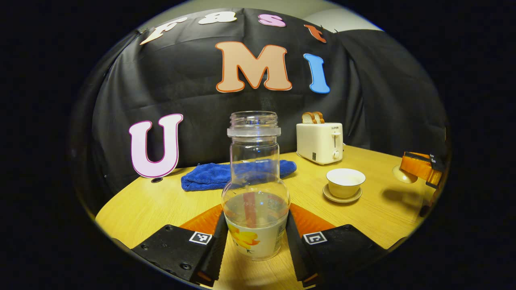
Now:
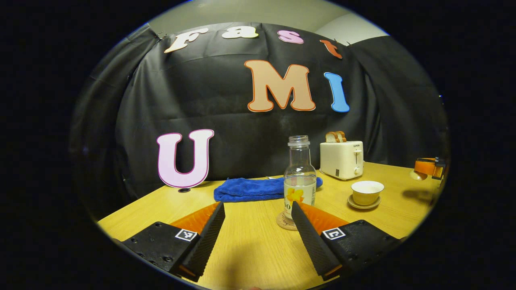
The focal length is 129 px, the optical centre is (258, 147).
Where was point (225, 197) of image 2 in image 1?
[192, 185]
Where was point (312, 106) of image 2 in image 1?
[288, 86]
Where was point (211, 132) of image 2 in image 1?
[180, 116]
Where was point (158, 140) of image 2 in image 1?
[130, 130]
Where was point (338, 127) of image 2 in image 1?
[316, 108]
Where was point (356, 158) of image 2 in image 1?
[335, 141]
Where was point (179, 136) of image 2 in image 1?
[149, 123]
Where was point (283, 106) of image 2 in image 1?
[255, 86]
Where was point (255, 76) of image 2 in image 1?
[226, 57]
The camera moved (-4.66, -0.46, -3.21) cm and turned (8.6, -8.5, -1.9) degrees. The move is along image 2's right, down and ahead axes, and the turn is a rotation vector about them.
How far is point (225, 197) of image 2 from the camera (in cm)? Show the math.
Match in image 1: (192, 185)
Lens distortion: too large to triangulate
Estimated depth ~ 36.8 cm
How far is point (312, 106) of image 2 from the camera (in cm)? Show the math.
Match in image 1: (288, 86)
Lens distortion: too large to triangulate
Estimated depth ~ 66.6 cm
